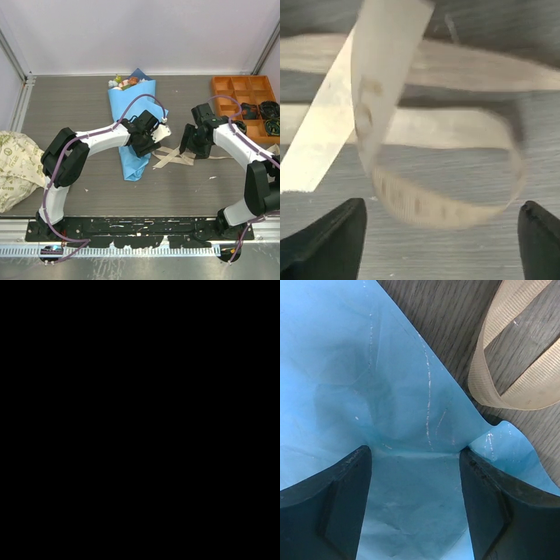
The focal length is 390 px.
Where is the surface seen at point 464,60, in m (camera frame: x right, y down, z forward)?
(0.021, -0.036, 0.178)

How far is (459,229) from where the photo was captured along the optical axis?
237mm

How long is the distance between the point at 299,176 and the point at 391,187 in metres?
0.060

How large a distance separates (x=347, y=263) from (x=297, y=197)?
0.474ft

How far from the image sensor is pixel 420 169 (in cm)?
21.9

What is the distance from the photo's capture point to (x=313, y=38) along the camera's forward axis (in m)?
0.191

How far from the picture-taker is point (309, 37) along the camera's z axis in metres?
0.191

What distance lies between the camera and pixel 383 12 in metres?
0.174

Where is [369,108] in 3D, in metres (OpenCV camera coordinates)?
(-0.025, -0.015, 0.199)

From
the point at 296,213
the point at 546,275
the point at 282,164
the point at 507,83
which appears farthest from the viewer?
the point at 296,213

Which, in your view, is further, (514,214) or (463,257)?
(463,257)

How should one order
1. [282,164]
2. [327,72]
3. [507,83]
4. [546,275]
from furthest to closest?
[282,164] → [327,72] → [507,83] → [546,275]

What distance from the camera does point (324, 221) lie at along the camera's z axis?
0.120 meters

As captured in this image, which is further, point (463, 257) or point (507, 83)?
point (463, 257)

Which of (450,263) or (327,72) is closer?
(327,72)

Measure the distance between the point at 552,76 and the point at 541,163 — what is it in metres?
0.047

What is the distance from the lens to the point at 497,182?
0.209 metres

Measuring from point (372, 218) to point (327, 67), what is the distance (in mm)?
101

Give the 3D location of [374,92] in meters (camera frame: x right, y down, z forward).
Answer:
(-0.022, -0.023, 0.193)

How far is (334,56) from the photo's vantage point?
0.635 feet

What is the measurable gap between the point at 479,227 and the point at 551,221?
0.397 feet

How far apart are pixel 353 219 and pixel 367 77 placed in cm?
8.1

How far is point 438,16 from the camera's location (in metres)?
0.170
